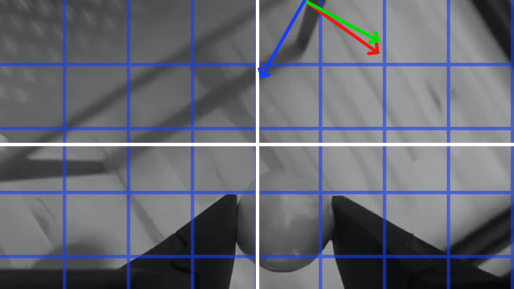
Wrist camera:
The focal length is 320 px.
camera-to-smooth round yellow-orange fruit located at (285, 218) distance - 3.7 in.
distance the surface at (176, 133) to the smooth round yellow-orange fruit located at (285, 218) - 9.3 in.
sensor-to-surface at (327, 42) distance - 12.4 in.
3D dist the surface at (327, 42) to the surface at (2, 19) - 10.0 in.
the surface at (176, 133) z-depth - 12.2 in.
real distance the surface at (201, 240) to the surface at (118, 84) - 4.6 in.
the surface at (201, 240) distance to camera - 2.8 in.
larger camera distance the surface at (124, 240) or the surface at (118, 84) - The surface at (124, 240).
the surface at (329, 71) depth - 12.4 in.
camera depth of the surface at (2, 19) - 6.3 in.
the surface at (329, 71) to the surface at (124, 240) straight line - 10.2 in.
